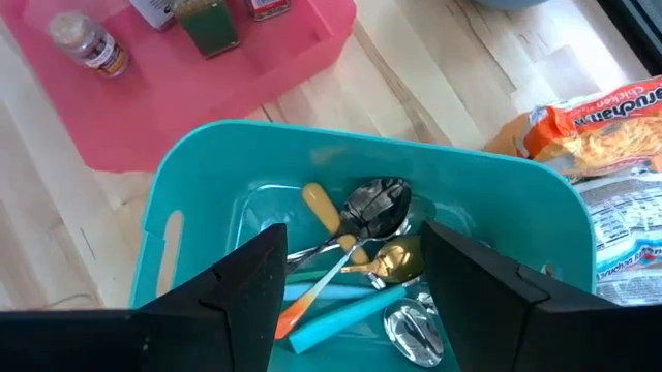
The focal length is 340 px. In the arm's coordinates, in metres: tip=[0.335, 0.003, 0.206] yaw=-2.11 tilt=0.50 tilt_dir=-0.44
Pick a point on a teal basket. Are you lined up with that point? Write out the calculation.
Teal basket: pixel (238, 168)
Where the gripper would land: (353, 234)
Error right in the image ≈ -0.095 m
Error up in the image ≈ 0.054 m
Image right, in the arm's axes = (cos(yaw), sin(yaw)) = (cos(-2.11), sin(-2.11)) = (-0.513, -0.858)
Image up, in the arm's axes = (-sin(yaw), cos(yaw)) = (0.858, -0.513)
Move = error right × image right + error up × image up = -0.095 × (-0.513, -0.858) + 0.054 × (0.858, -0.513) = (0.095, 0.054) m
Goal = tip + move = (0.335, 0.003) + (0.095, 0.054) = (0.430, 0.057) m
Distance to move = √(0.095² + 0.054²) = 0.109 m
Lined up (within 0.02 m)? 0.109 ≥ 0.02, so no
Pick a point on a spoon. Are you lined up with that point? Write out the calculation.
Spoon: pixel (410, 327)
Where the gripper would land: (353, 234)
Error right in the image ≈ 0.050 m
Error up in the image ≈ -0.080 m
Image right, in the arm's axes = (cos(yaw), sin(yaw)) = (cos(-2.11), sin(-2.11)) = (-0.513, -0.858)
Image up, in the arm's axes = (-sin(yaw), cos(yaw)) = (0.858, -0.513)
Move = error right × image right + error up × image up = 0.050 × (-0.513, -0.858) + (-0.080) × (0.858, -0.513) = (-0.094, -0.002) m
Goal = tip + move = (0.335, 0.003) + (-0.094, -0.002) = (0.241, 0.001) m
Distance to move = √((-0.094)² + (-0.002)²) = 0.094 m
Lined up (within 0.02 m)? 0.094 ≥ 0.02, so no
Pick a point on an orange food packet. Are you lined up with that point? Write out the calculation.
Orange food packet: pixel (592, 134)
Where the gripper would land: (353, 234)
Error right in the image ≈ 0.169 m
Error up in the image ≈ 0.071 m
Image right, in the arm's axes = (cos(yaw), sin(yaw)) = (cos(-2.11), sin(-2.11)) = (-0.513, -0.858)
Image up, in the arm's axes = (-sin(yaw), cos(yaw)) = (0.858, -0.513)
Move = error right × image right + error up × image up = 0.169 × (-0.513, -0.858) + 0.071 × (0.858, -0.513) = (-0.026, -0.181) m
Goal = tip + move = (0.335, 0.003) + (-0.026, -0.181) = (0.309, -0.178) m
Distance to move = √((-0.026)² + (-0.181)²) = 0.183 m
Lined up (within 0.02 m)? 0.183 ≥ 0.02, so no
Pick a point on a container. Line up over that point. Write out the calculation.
Container: pixel (180, 91)
Where the gripper would land: (353, 234)
Error right in the image ≈ -0.172 m
Error up in the image ≈ 0.141 m
Image right, in the arm's axes = (cos(yaw), sin(yaw)) = (cos(-2.11), sin(-2.11)) = (-0.513, -0.858)
Image up, in the arm's axes = (-sin(yaw), cos(yaw)) = (0.858, -0.513)
Move = error right × image right + error up × image up = -0.172 × (-0.513, -0.858) + 0.141 × (0.858, -0.513) = (0.209, 0.075) m
Goal = tip + move = (0.335, 0.003) + (0.209, 0.075) = (0.544, 0.078) m
Distance to move = √(0.209² + 0.075²) = 0.222 m
Already lined up (within 0.02 m)? 0.222 ≥ 0.02, so no
